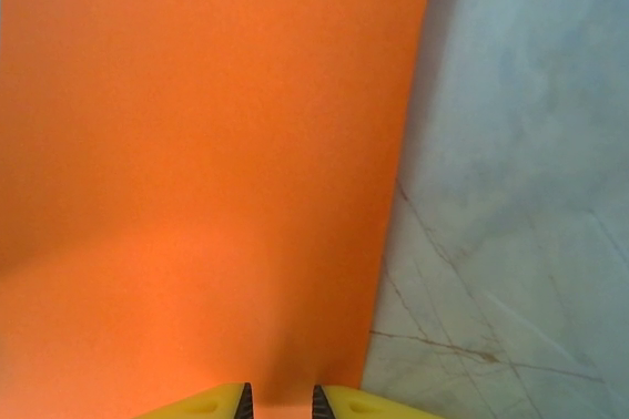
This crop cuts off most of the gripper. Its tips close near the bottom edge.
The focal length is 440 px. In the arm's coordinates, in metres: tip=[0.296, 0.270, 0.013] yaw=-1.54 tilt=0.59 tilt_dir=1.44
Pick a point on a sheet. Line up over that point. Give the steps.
Sheet: pixel (194, 173)
Spot straight below the gripper: (284, 405)
Offset right in the image ≈ -0.020 m
Offset up in the image ≈ 0.048 m
Image right, in the arm's axes = (cos(yaw), sin(yaw)) = (cos(-1.54), sin(-1.54)) = (0.031, -1.000)
Image up, in the arm's axes = (-sin(yaw), cos(yaw)) = (1.000, 0.031)
Move = offset right × image right + offset up × image up = -0.020 × (0.031, -1.000) + 0.048 × (1.000, 0.031) = (0.047, 0.021) m
Goal = tip + move = (0.296, 0.270) + (0.047, 0.021) = (0.343, 0.291) m
Length of the move = √(0.047² + 0.021²) = 0.051 m
Already lined up (within 0.02 m)? 0.051 ≥ 0.02, so no
